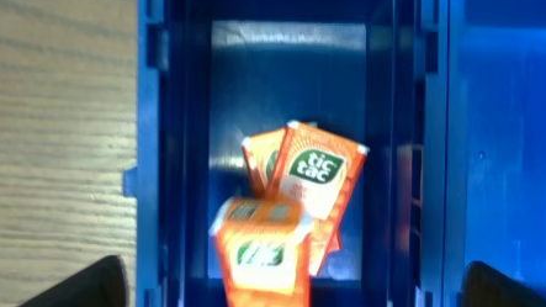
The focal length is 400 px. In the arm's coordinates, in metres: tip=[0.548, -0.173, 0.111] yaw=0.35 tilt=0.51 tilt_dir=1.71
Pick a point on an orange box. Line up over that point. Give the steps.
Orange box: at (260, 229)
Spot straight below the gripper: (278, 232)
Error right in the picture: about -0.006 m
Error up in the picture: about 0.000 m
Picture right, in the arm's axes = (cos(yaw), sin(yaw)) = (cos(0.35), sin(0.35)) = (0.939, 0.343)
Picture up, in the arm's axes = (-sin(yaw), cos(yaw)) = (-0.343, 0.939)
Move = error right * picture right + error up * picture up = -0.006 * (0.939, 0.343) + 0.000 * (-0.343, 0.939) = (-0.006, -0.002) m
Goal = tip + move = (0.548, -0.173) + (-0.006, -0.002) = (0.542, -0.175) m
Length of the move = sqrt((-0.006)^2 + (-0.002)^2) = 0.006 m
Lined up before moving (within 0.02 m)? 0.006 < 0.02, so yes
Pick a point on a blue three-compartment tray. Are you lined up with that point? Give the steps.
Blue three-compartment tray: at (484, 54)
Spot straight below the gripper: (278, 232)
Error right in the picture: about 0.110 m
Error up in the picture: about 0.083 m
Picture right, in the arm's axes = (cos(yaw), sin(yaw)) = (cos(0.35), sin(0.35)) = (0.939, 0.343)
Picture up, in the arm's axes = (-sin(yaw), cos(yaw)) = (-0.343, 0.939)
Move = error right * picture right + error up * picture up = 0.110 * (0.939, 0.343) + 0.083 * (-0.343, 0.939) = (0.075, 0.116) m
Goal = tip + move = (0.548, -0.173) + (0.075, 0.116) = (0.623, -0.057) m
Length of the move = sqrt(0.075^2 + 0.116^2) = 0.138 m
Lined up (within 0.02 m)? 0.138 >= 0.02, so no
